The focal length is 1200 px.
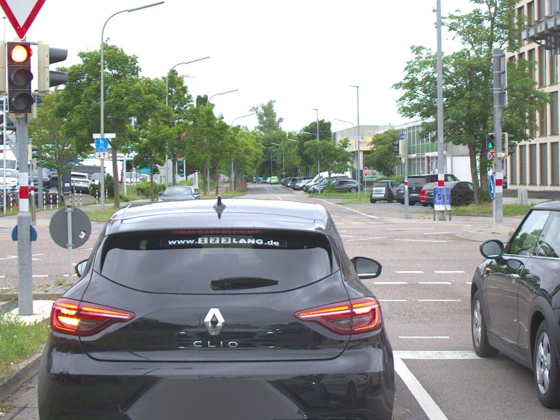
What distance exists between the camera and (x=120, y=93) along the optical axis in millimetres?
55004

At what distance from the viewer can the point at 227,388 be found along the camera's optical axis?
5.34 m

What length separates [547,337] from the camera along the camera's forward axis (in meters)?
7.80

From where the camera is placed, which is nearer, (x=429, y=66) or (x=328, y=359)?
(x=328, y=359)

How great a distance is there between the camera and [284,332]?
538 centimetres

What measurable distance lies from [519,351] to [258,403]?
14.5 ft

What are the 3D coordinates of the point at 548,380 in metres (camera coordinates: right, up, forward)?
(1.84, -1.16, 8.22)

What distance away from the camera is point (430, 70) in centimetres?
5664

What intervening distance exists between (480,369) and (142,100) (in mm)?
45628

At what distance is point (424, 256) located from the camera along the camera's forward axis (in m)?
24.1

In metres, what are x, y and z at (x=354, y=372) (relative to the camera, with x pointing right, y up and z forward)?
(0.33, -0.72, 5.36)

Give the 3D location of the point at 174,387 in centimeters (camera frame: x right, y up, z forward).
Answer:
(-47, -79, 535)

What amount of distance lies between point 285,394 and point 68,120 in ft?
205

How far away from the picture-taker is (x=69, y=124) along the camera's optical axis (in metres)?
66.2

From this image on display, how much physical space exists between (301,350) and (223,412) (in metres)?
0.44

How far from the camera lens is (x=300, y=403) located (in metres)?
5.32

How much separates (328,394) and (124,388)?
910 mm

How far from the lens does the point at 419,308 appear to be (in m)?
15.1

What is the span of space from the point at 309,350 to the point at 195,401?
1.85 ft

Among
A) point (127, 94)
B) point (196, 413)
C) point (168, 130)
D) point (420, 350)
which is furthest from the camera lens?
point (168, 130)

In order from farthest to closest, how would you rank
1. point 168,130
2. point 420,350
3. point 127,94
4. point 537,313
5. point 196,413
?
point 168,130
point 127,94
point 420,350
point 537,313
point 196,413

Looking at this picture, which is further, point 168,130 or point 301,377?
point 168,130

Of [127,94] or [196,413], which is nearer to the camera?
[196,413]
